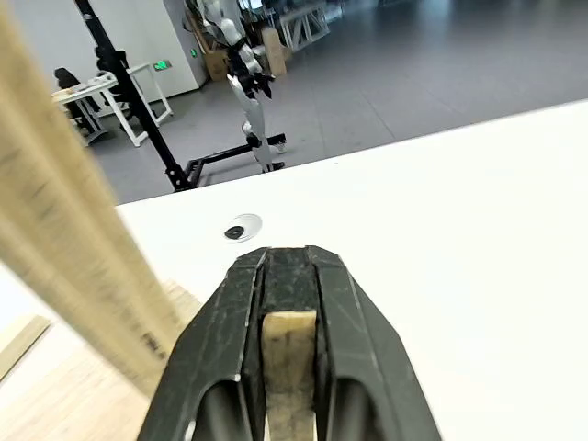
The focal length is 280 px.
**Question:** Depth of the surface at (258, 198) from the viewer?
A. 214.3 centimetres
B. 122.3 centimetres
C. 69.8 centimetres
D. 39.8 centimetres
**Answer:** D. 39.8 centimetres

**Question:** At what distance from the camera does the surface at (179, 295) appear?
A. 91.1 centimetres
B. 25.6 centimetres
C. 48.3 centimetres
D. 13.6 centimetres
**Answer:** B. 25.6 centimetres

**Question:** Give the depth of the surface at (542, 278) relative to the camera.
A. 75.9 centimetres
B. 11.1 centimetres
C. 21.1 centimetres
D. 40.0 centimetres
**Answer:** C. 21.1 centimetres

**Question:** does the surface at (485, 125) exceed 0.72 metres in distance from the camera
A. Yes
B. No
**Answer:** B. No

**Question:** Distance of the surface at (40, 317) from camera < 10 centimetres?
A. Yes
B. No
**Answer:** B. No

